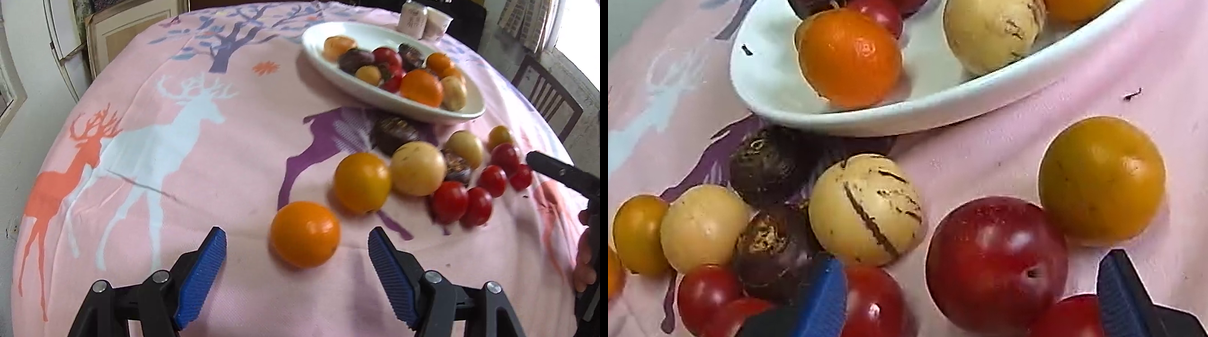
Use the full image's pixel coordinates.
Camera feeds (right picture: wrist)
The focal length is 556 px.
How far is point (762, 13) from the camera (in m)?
0.317
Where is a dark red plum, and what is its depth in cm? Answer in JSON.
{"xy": [997, 265], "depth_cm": 13.8}
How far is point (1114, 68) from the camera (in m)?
0.216
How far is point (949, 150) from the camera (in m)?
0.217
